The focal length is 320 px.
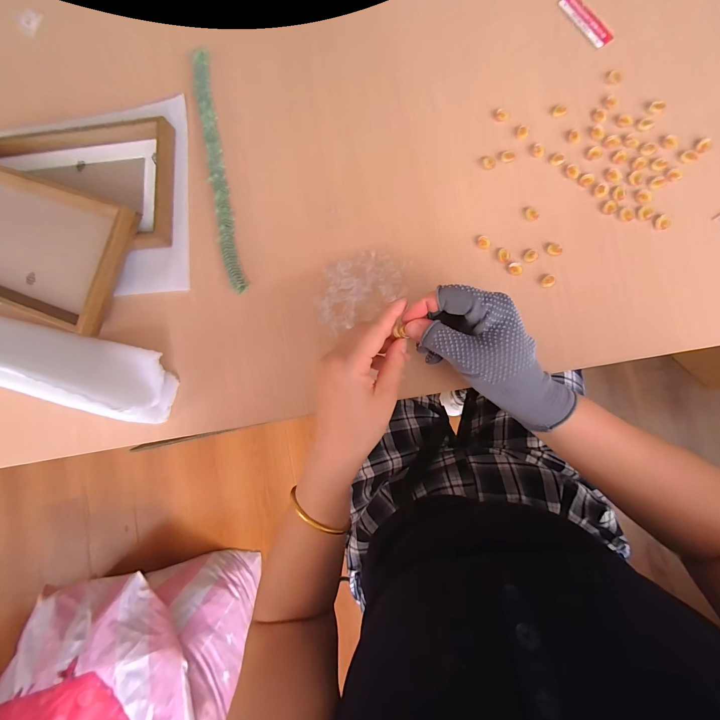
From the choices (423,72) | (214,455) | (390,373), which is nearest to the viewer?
(390,373)

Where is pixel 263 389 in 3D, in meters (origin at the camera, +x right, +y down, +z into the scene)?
(-0.111, 0.034, 0.368)

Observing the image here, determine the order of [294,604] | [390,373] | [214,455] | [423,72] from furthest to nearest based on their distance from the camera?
[214,455], [423,72], [294,604], [390,373]

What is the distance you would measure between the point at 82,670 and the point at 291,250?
3.443ft

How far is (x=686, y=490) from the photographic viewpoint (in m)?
0.247

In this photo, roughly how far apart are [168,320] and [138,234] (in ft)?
0.324

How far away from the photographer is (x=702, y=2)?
32.9 cm

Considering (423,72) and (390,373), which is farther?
(423,72)

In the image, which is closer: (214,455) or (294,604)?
(294,604)

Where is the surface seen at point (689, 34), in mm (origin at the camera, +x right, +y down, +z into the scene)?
(336, -332, 327)

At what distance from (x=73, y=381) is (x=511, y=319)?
0.432 m

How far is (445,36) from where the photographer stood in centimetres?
35.8

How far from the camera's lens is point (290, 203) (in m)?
0.363

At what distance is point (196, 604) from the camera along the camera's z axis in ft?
2.950

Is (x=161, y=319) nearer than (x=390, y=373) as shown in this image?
No

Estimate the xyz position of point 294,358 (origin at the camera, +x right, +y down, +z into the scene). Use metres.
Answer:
(-0.073, -0.002, 0.361)

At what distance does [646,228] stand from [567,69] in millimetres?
189

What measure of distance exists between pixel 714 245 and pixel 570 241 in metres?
0.129

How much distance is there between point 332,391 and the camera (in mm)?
246

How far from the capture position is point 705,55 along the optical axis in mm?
328

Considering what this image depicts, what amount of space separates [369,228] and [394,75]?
7.28 inches

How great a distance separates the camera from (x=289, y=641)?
303mm

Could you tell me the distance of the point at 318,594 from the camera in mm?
326
